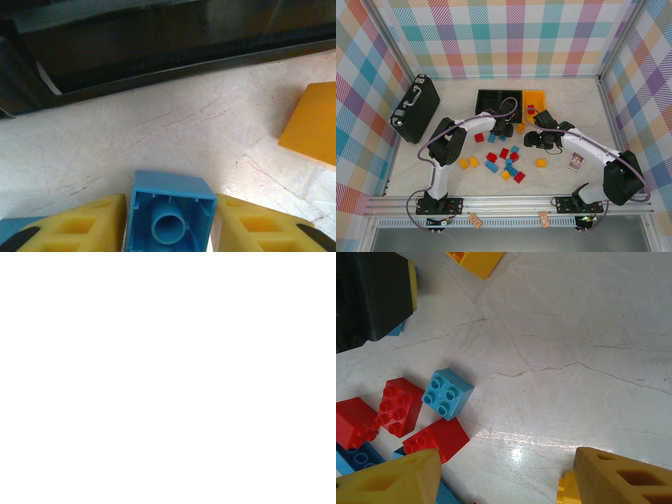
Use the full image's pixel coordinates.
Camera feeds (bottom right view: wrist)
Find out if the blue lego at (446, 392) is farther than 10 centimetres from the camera Yes
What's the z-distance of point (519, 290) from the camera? 16.4 centimetres.
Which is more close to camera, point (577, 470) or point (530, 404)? The closer one is point (577, 470).
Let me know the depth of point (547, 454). I'd say 17.8 centimetres.
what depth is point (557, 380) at 16.5 centimetres, roughly.
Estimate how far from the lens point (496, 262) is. 15.9 centimetres, roughly.
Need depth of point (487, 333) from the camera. The depth is 17.7 centimetres.
